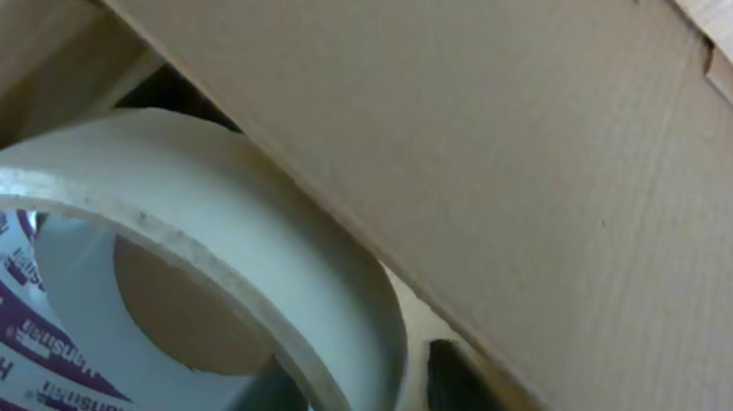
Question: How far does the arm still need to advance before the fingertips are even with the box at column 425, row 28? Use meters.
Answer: 0.024

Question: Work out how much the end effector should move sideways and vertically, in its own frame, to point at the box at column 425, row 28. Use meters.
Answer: right: 0.010, up: 0.055

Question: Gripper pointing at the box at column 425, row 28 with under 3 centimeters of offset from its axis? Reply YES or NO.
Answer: NO

